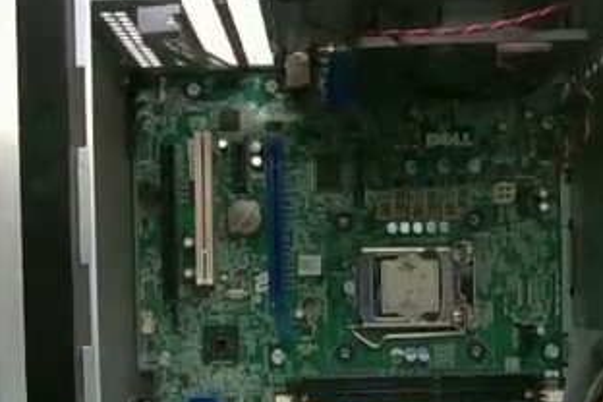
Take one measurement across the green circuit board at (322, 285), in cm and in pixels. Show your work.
Physical span ~ 24.4 cm
Edge pixels: (138, 285), (561, 285)
Span in the image = 561 - 138 = 423 px
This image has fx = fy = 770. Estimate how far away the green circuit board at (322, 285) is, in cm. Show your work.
Distance = focal length * physical span / span in the image = 770 * 24.4 / 423 = 44.4 cm
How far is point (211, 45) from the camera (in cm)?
37.9
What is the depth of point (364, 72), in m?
0.339
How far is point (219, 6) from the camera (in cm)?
31.8
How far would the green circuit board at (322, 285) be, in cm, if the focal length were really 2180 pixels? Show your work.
Distance = focal length * physical span / span in the image = 2180 * 24.4 / 423 = 125.7 cm
